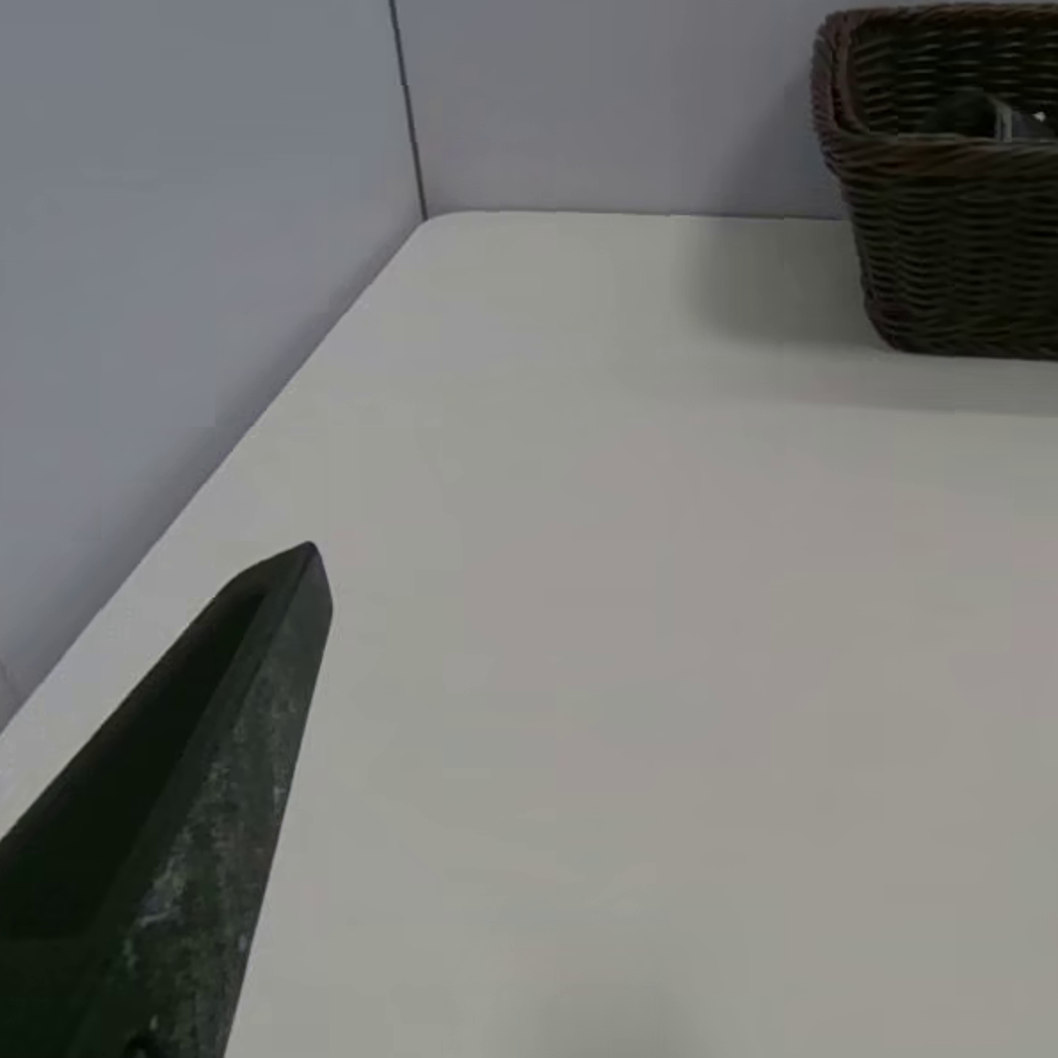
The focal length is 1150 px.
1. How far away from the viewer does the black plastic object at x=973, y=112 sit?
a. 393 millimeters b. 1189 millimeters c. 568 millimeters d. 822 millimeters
c
